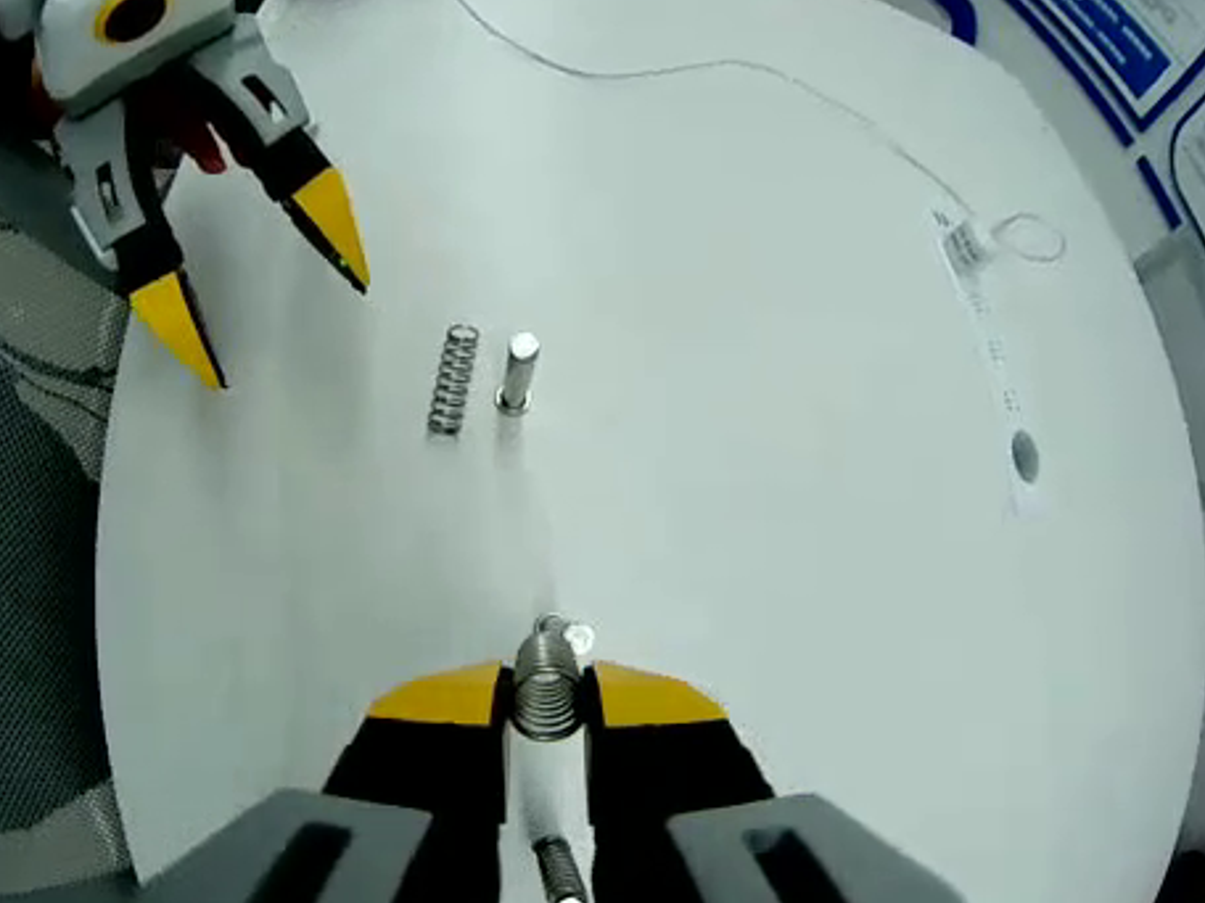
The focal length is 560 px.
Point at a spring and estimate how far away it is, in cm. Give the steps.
Location: (447, 405)
Opposite edges: (442, 435), (463, 326)
Size in the image = sqrt((463 - 442)^2 + (435 - 326)^2) = 111 px
Real size ≈ 5.4 cm
Distance = focal length * real size / size in the image = 560 * 5.4 / 111 = 27.2 cm
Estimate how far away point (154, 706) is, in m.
0.188
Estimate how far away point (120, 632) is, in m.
0.197
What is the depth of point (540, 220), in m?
0.308
